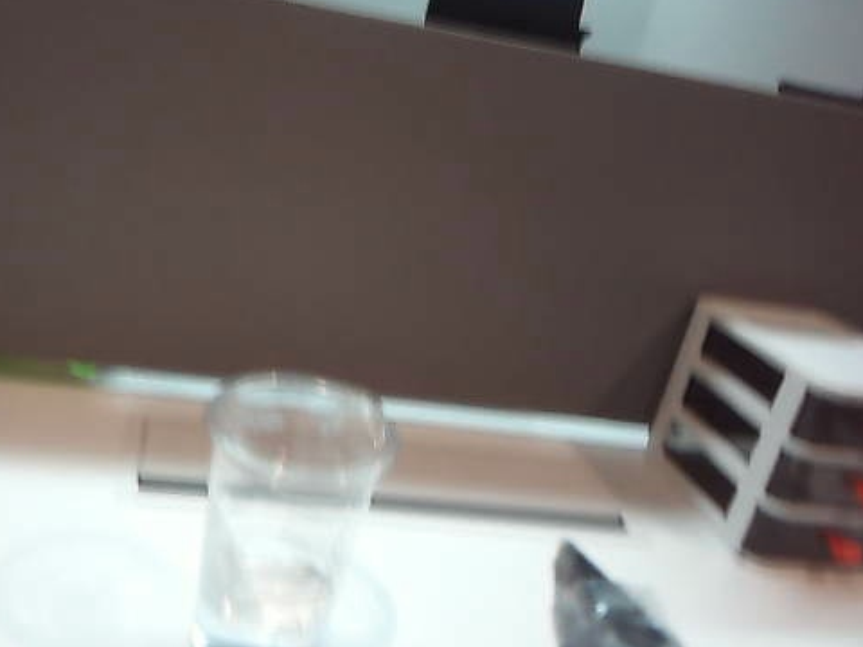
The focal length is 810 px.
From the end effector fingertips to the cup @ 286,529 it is 29.5 cm.
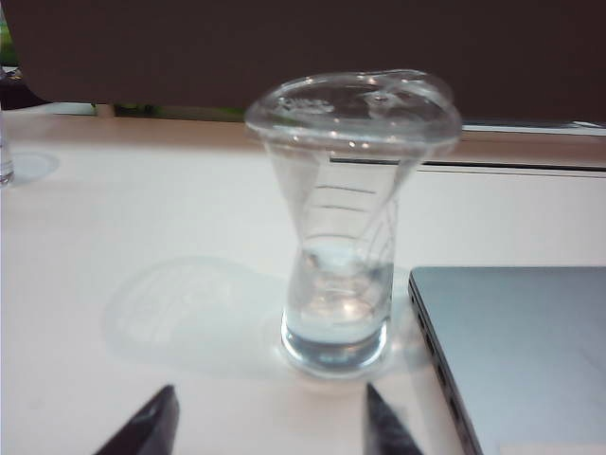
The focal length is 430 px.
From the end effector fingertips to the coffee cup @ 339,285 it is 12.8 cm.
